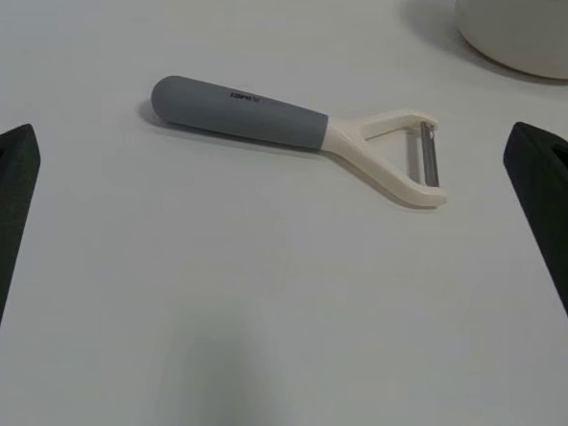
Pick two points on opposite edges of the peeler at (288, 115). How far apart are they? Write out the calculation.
Real size ≈ 13.5 cm
Edges: (174, 76), (437, 166)
Apparent size = √((437 − 174)² + (166 − 76)²) = 278 px
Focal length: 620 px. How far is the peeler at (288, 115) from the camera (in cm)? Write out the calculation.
Distance = focal length × real size ÷ apparent size = 620 × 13.5 ÷ 278 = 30.1 cm
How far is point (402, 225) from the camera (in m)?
0.27
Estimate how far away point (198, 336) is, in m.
0.22
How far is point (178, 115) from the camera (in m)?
0.30
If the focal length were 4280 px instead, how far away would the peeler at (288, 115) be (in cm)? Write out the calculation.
Distance = focal length × real size ÷ apparent size = 4280 × 13.5 ÷ 278 = 207.8 cm
